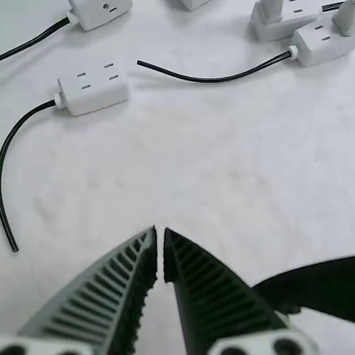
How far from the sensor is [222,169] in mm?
215

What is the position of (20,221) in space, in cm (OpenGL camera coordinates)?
(-9.7, -2.7, -20.6)

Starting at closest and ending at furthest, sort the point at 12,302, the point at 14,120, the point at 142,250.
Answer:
the point at 142,250 → the point at 12,302 → the point at 14,120

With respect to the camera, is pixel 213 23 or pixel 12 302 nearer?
pixel 12 302

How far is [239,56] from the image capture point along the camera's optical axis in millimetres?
241

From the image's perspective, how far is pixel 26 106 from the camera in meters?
0.229

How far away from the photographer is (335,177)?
0.216 metres

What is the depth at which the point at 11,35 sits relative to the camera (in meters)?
0.258

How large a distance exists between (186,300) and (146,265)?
2.4 centimetres

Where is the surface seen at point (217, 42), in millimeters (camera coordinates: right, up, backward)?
(29, 97, -243)

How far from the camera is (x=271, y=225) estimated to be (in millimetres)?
208

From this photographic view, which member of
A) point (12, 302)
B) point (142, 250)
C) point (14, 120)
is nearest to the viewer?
point (142, 250)

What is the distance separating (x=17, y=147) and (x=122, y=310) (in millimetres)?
167

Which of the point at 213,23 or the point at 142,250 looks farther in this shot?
the point at 213,23

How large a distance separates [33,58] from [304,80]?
191 mm

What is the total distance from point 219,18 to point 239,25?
1.6cm

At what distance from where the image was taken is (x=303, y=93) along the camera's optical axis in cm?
22.9

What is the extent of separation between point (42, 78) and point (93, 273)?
0.595ft

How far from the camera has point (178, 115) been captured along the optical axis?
223 mm

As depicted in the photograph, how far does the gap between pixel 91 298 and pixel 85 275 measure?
0.41 inches

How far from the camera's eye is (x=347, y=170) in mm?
217

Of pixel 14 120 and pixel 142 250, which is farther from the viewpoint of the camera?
pixel 14 120

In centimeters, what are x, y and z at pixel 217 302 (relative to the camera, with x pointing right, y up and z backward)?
(1.0, -3.2, -8.8)
